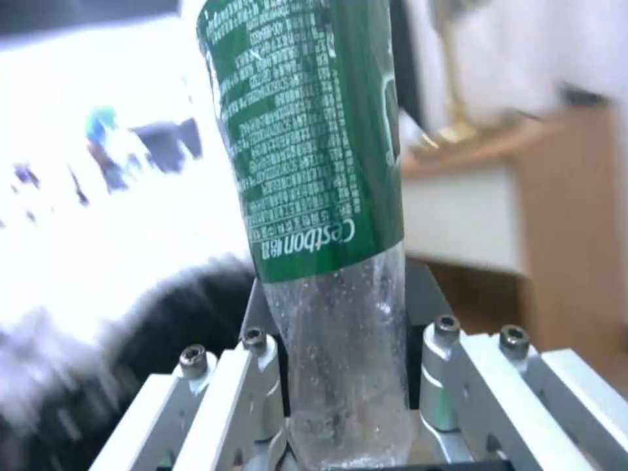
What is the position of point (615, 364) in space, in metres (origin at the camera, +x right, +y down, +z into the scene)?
(0.610, 0.201, 0.647)

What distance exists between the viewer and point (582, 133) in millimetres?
573

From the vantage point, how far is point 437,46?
94.2cm

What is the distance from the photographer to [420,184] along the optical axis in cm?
66.9

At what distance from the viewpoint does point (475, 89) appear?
0.872 m

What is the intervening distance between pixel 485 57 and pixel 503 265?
489mm

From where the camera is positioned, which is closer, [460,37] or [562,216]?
[562,216]

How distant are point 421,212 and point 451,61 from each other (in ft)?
0.863

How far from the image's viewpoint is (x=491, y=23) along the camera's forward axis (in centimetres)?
79.6

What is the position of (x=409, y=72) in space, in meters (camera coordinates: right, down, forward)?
(0.304, -0.380, 1.022)

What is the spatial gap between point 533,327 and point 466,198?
194mm

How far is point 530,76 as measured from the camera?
2.452ft

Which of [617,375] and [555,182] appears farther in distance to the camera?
[617,375]

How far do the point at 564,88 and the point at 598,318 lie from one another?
36.8cm

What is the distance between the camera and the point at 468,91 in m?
0.893

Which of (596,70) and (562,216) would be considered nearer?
(562,216)

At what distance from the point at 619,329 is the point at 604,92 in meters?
0.361

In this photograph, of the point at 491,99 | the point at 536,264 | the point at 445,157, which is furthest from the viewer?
the point at 491,99

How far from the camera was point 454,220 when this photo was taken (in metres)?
0.617

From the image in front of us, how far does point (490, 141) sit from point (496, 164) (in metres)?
0.102

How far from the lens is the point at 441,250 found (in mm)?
666

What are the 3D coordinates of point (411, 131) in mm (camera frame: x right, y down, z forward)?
(312, -239, 1024)

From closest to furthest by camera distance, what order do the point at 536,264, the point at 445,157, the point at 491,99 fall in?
the point at 536,264
the point at 445,157
the point at 491,99
